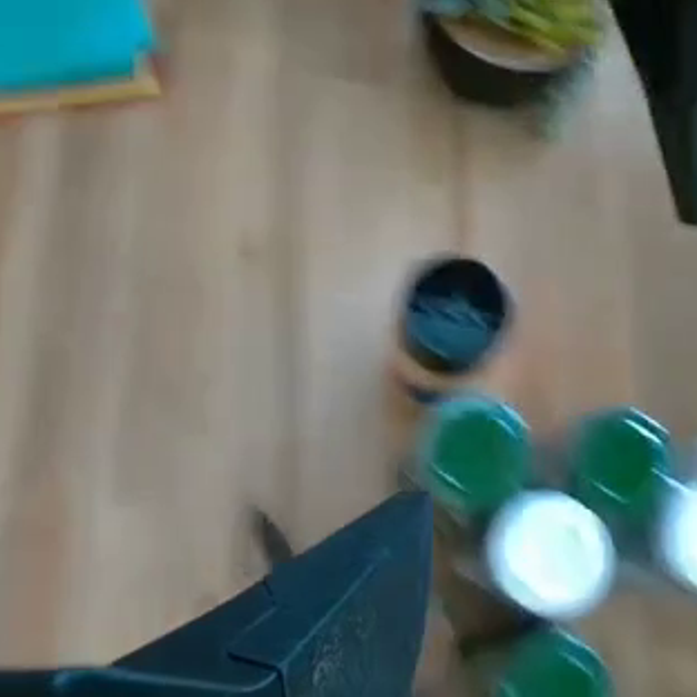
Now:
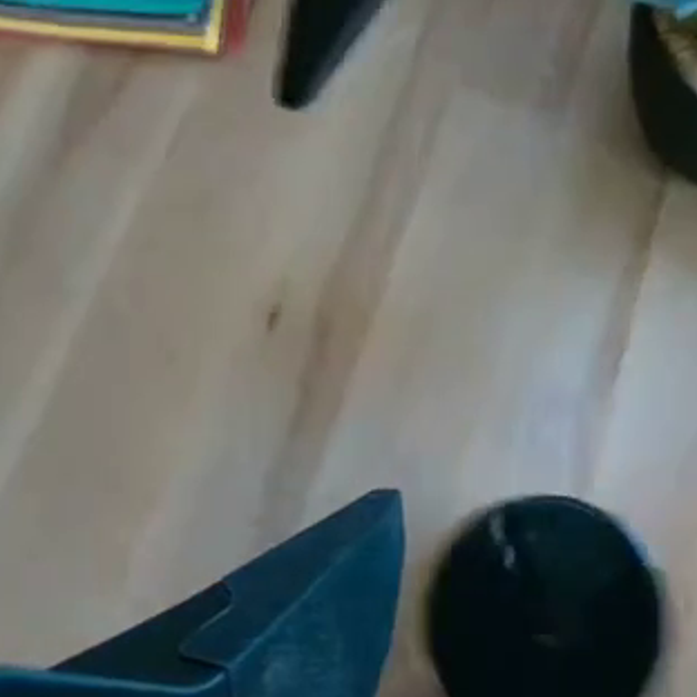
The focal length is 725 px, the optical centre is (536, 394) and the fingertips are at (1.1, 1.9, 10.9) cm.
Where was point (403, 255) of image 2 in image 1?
[313, 199]
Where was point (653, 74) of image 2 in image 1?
[442, 46]
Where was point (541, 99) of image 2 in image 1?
[374, 74]
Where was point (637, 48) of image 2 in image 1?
[428, 33]
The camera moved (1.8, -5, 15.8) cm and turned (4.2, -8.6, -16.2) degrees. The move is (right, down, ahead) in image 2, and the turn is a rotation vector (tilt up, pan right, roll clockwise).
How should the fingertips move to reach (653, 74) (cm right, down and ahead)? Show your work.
In image 1: (442, 46)
Lens distortion: small
Without the rotation = (442, 46) rotated by (-4.2, 8.6, 16.2) degrees = (641, 111)
Shift in y = 111 - 74 = 37 px
Pixels from centre = 111 - 394 = -283 px
Depth = (focal length × move down - pixels from centre × move ahead) / shift = (725 × (-5) - (-283) × 15.8) / 37 = (-3625 - (-4471.4)) / 37 = 846.4 / 37 = 22.9 cm
Right of the camera = (x - centre x) × depth / focal length = (653 - 536) × 22.9 / 725 = 3.7 cm
Down from the camera = (y - centre y) × depth / focal length = (74 - 394) × 22.9 / 725 = -10.1 cm
From the fingertips = (right, down, depth) - fingertips = (3.7, -10.1, 22.9) - (1.1, 1.9, 10.9) = (2.6, -12.0, 12.0) cm
Between the fingers? no
